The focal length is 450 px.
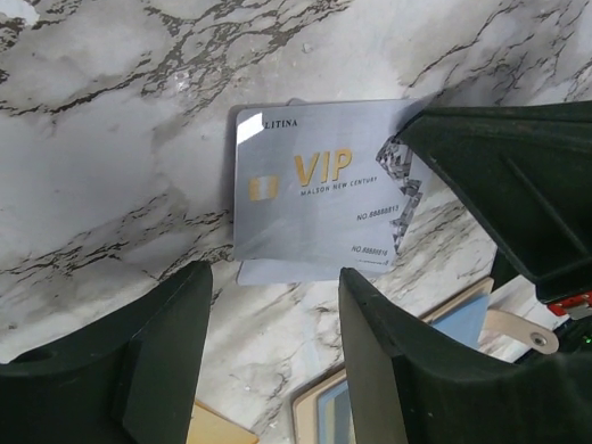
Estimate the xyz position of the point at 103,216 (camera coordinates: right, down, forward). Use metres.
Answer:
(-0.057, -0.002, 0.132)

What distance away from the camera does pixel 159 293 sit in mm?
112

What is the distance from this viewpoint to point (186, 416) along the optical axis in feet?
0.381

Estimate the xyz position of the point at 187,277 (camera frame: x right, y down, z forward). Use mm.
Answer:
(-31, 16, 126)

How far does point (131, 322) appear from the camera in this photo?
0.301 feet

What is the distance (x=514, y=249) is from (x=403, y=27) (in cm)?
9.5

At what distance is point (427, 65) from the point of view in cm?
17.3

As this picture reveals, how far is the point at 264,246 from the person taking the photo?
0.567ft

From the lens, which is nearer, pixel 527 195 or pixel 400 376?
pixel 400 376

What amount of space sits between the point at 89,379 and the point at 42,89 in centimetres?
7.8

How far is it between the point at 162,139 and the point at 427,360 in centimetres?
9.5

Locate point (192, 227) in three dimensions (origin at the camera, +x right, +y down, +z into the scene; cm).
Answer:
(-3.5, 0.2, 15.1)

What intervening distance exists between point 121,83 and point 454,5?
0.124 metres

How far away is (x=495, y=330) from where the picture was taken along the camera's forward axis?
0.341 meters

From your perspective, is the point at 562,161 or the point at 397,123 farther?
the point at 397,123

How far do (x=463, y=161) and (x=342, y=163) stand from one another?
4.6 cm

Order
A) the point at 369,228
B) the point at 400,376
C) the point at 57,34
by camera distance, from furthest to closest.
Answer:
the point at 369,228 → the point at 57,34 → the point at 400,376

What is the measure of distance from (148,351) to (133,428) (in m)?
0.014

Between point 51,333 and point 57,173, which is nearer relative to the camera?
point 57,173

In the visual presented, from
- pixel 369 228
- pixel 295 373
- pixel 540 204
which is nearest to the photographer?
pixel 540 204

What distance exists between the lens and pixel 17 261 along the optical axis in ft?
0.406

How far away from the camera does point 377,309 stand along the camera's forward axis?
0.335 ft

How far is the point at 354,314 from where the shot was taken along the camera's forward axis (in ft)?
0.349
